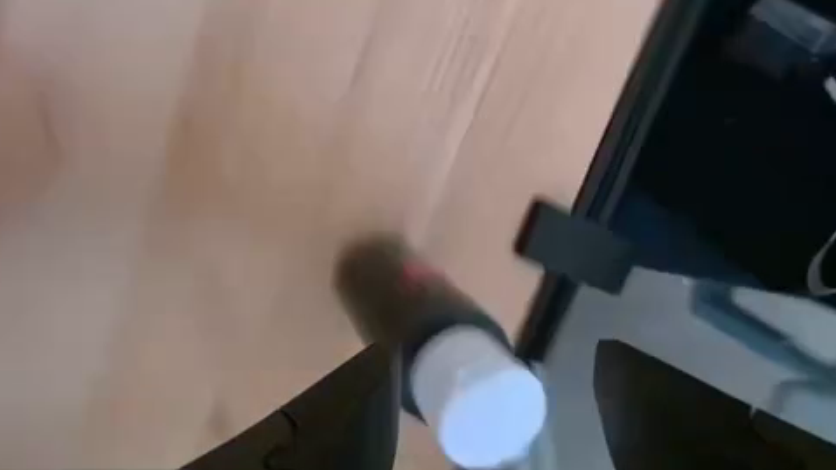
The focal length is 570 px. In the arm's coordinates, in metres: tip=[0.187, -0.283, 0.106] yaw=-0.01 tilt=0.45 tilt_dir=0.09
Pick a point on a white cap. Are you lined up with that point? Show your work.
White cap: at (477, 390)
Spot straight below the gripper: (343, 237)
Error right in the image ≈ 0.002 m
Error up in the image ≈ -0.012 m
Image right, in the arm's axes = (cos(yaw), sin(yaw)) = (cos(-0.01), sin(-0.01)) = (1.000, -0.010)
Image up, in the arm's axes = (-sin(yaw), cos(yaw)) = (0.010, 1.000)
Move = error right · image right + error up · image up = 0.002 · (1.000, -0.010) + (-0.012) · (0.010, 1.000) = (0.002, -0.012) m
Goal = tip + move = (0.187, -0.283) + (0.002, -0.012) = (0.189, -0.295) m
Length of the move = √(0.002² + (-0.012)²) = 0.012 m
Lined up (within 0.02 m)? 0.012 < 0.02, so yes
